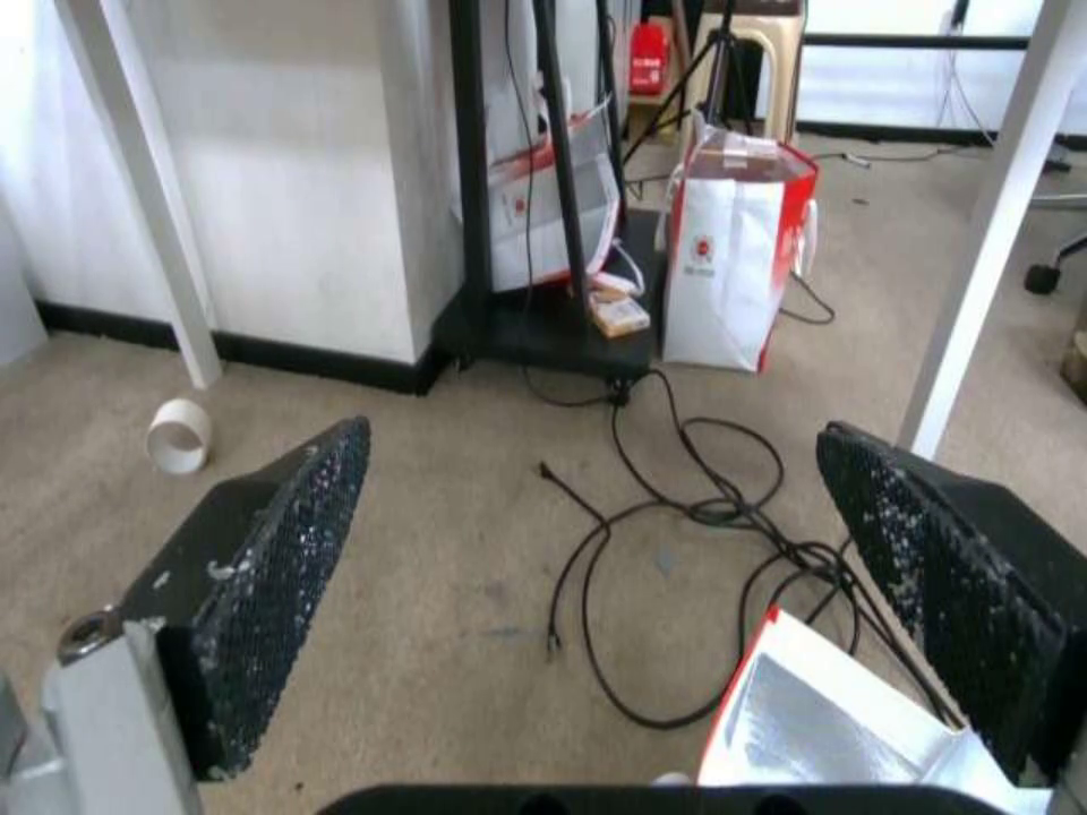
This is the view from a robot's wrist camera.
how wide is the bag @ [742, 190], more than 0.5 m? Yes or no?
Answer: No
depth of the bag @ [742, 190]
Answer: 0.96 m
